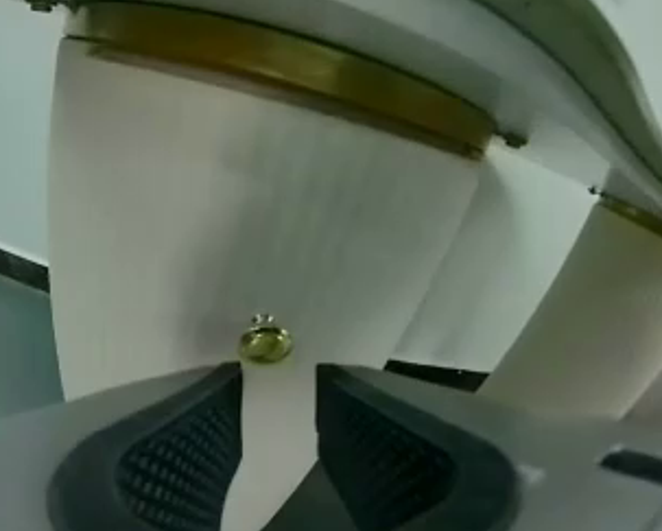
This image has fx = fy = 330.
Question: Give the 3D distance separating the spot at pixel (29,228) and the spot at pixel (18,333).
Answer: 28.6 cm

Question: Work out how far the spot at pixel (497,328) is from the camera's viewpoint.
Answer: 91.0 cm

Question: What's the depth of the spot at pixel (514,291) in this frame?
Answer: 84.3 cm

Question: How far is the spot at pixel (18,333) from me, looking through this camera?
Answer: 62.8 cm

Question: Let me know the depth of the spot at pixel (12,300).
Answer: 67.5 cm

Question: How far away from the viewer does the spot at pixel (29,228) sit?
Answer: 67.8 cm

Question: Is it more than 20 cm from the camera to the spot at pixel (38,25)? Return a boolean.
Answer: True

